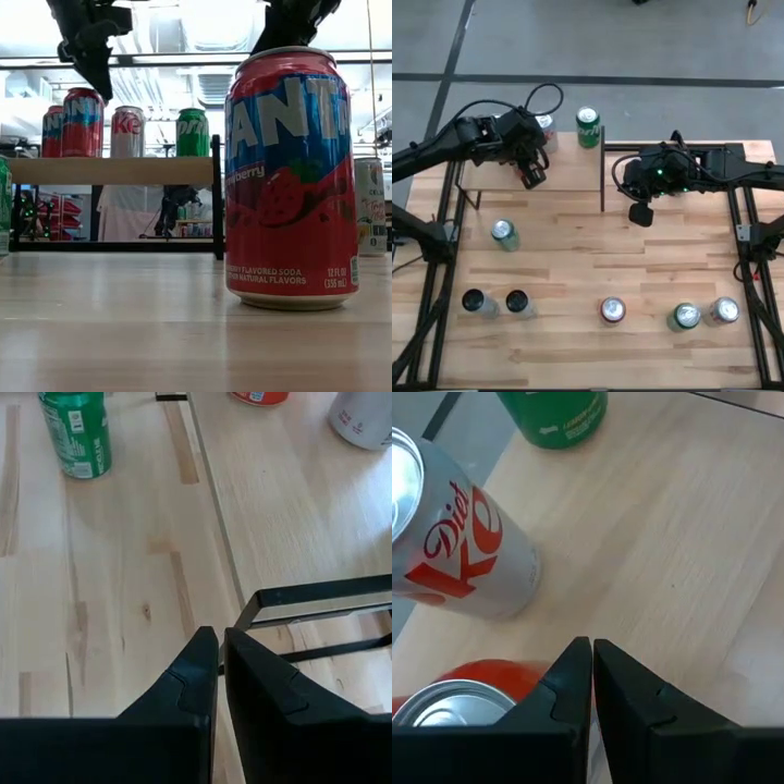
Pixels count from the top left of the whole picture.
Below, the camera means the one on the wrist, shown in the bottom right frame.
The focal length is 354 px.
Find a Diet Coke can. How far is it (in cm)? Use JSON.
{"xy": [415, 522], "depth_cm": 11.9}
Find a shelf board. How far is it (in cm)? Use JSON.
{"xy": [699, 555], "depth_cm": 20.9}
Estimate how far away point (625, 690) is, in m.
0.071
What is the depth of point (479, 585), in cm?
16.5
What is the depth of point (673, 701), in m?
0.066
